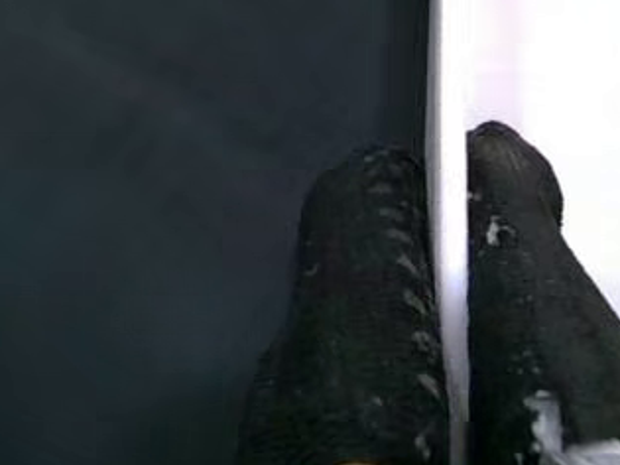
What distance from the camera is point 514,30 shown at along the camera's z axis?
5.99 inches

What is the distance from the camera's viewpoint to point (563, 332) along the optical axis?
64 mm

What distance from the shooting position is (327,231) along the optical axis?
0.072 m

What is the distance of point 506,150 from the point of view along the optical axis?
7.9 cm

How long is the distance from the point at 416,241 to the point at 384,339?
12 millimetres

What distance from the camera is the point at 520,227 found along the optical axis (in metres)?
0.071

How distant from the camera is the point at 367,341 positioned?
0.206 ft

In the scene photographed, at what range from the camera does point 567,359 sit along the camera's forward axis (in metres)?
0.062

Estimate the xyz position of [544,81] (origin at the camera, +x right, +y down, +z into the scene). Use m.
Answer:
(0.046, -0.029, 0.152)

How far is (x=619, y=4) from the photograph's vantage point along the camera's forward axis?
15.8cm

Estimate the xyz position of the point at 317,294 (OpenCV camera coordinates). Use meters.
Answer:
(0.001, 0.005, 0.067)

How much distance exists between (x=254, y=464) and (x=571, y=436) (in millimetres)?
23

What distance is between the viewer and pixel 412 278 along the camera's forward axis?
0.068 m

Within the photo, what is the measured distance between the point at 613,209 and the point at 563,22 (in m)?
0.039

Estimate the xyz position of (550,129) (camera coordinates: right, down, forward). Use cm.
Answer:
(4.6, -2.0, 14.9)
